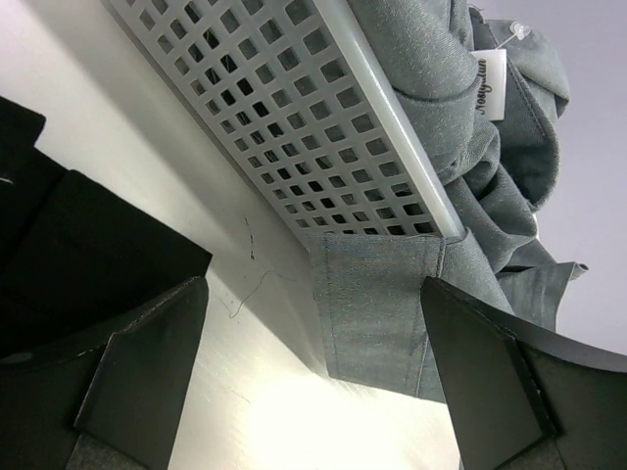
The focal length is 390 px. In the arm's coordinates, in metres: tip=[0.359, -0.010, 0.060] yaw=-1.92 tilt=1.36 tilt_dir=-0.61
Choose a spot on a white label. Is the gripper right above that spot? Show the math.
White label: pixel (493, 61)
Where the gripper would land: (221, 308)
Offset right in the picture ≈ 0.049 m
Offset up in the picture ≈ 0.105 m
Picture right, in the arm's axes = (cos(yaw), sin(yaw)) = (cos(-1.92), sin(-1.92)) = (-0.342, -0.940)
Picture up, in the arm's axes = (-sin(yaw), cos(yaw)) = (0.940, -0.342)
Move = offset right × picture right + offset up × picture up = 0.049 × (-0.342, -0.940) + 0.105 × (0.940, -0.342) = (0.082, -0.082) m
Target = tip + move = (0.359, -0.010) + (0.082, -0.082) = (0.441, -0.092) m
Distance to move = √(0.082² + (-0.082)²) = 0.116 m
Lined up (within 0.02 m)? 0.116 ≥ 0.02, so no
